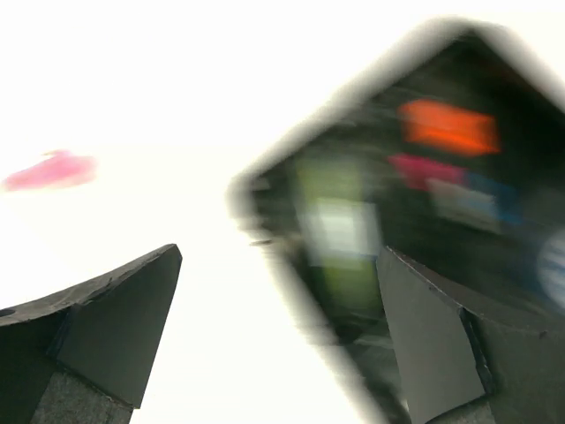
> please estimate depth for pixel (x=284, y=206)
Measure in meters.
0.330
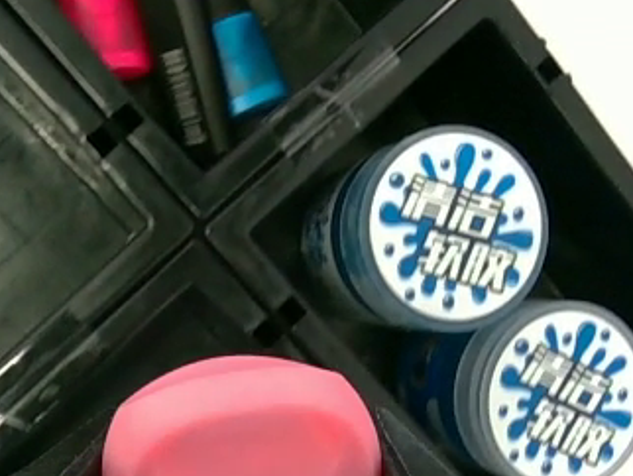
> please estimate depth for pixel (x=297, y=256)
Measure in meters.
0.299
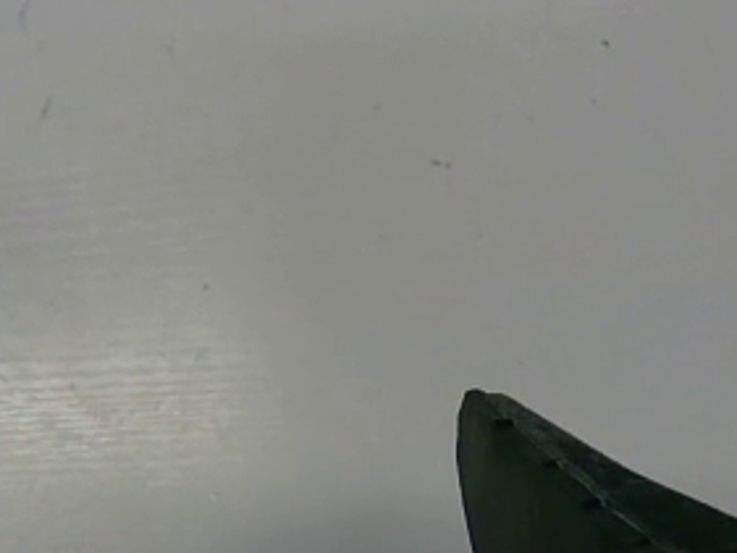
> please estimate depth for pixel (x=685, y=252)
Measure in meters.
0.381
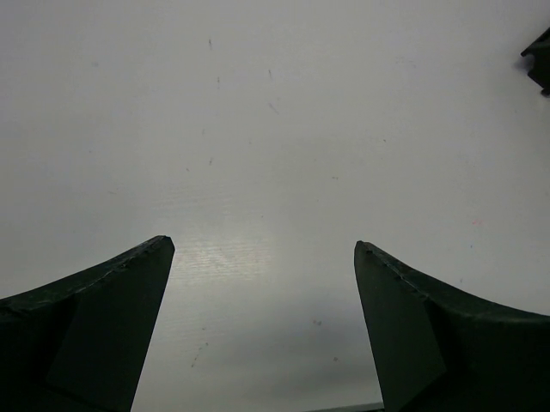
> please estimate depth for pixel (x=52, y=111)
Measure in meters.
0.395
